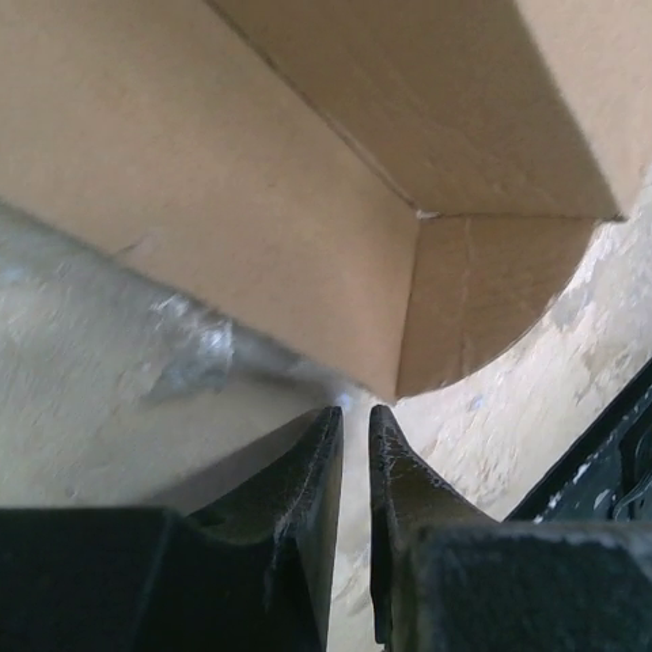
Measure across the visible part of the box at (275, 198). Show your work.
Physical size ≈ 12.4 cm
Endpoints: (2, 198), (633, 198)
Size in the image = 633 - 2 = 631 px
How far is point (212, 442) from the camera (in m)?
0.130
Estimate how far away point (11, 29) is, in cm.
8.7
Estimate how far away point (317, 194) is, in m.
0.135
